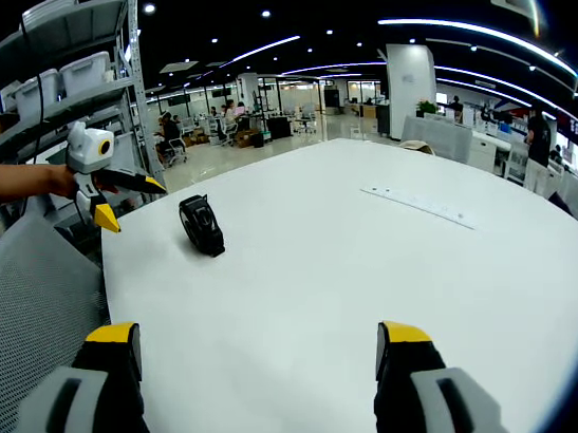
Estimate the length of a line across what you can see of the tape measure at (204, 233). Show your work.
Actual size ≈ 10.5 cm
Opposite edges: (189, 197), (214, 255)
Apparent size = √((214 − 189)² + (255 − 197)²) = 63 px
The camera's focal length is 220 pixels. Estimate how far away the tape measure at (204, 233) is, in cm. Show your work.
Distance from the camera = focal length × actual size ÷ apparent size = 220 × 10.5 ÷ 63 = 36.7 cm
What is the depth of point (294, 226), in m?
0.41
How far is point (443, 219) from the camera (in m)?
0.35
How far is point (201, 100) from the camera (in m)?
5.69
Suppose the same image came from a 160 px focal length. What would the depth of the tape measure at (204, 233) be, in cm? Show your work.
Distance from the camera = focal length × actual size ÷ apparent size = 160 × 10.5 ÷ 63 = 26.7 cm
